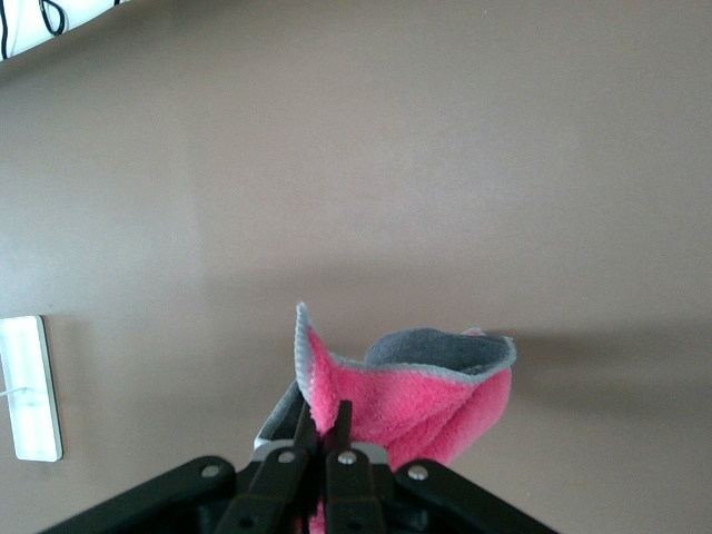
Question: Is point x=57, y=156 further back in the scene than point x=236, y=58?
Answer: Yes.

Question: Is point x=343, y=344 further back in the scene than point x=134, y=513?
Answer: Yes.

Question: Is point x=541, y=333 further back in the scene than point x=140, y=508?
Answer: Yes.

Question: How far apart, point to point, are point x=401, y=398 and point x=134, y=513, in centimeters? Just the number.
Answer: 9.4

